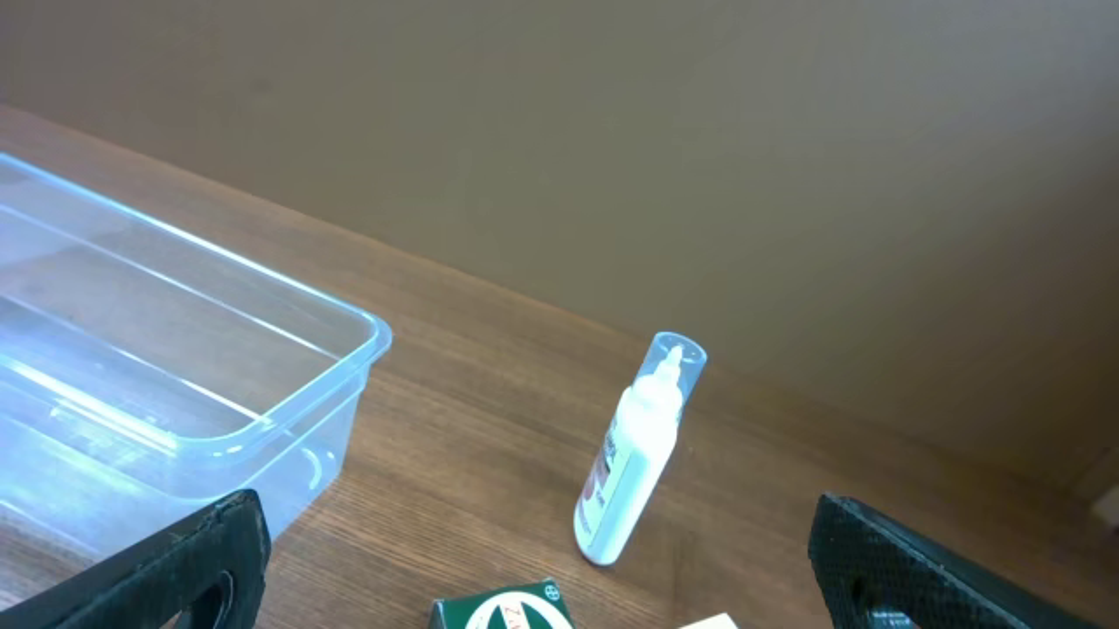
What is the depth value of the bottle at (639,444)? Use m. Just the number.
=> 0.295
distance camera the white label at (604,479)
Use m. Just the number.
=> 0.320
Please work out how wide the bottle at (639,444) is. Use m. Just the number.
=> 0.035
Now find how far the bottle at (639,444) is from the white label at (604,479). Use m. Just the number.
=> 0.039
